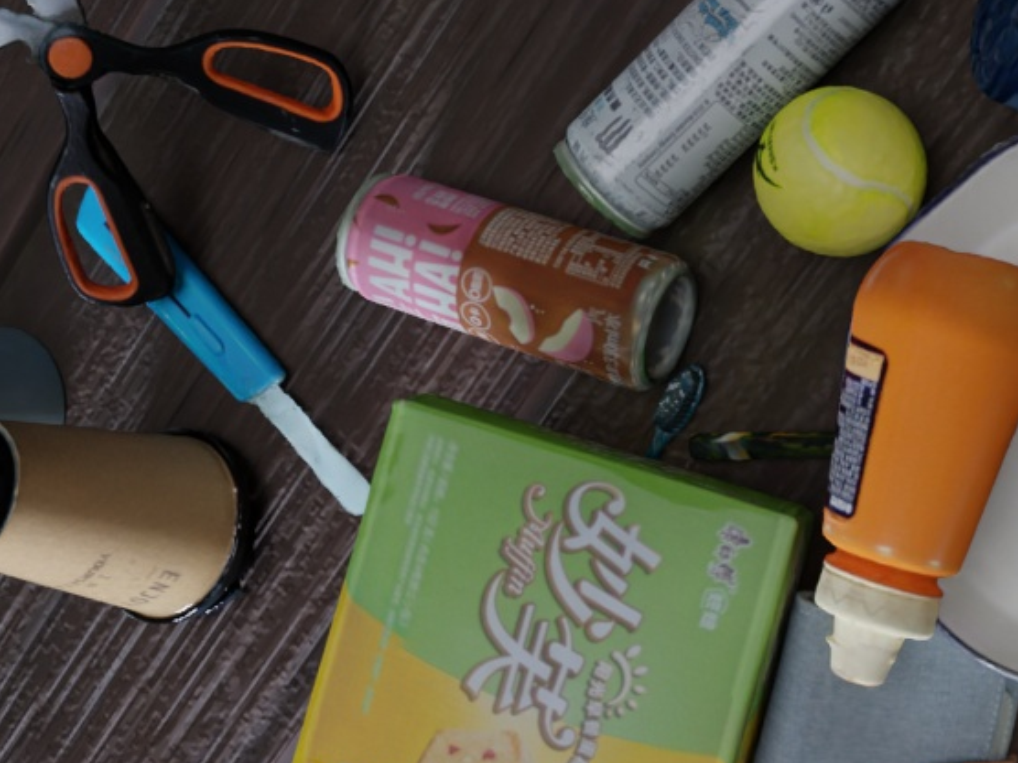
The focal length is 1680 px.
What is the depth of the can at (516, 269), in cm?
70.6
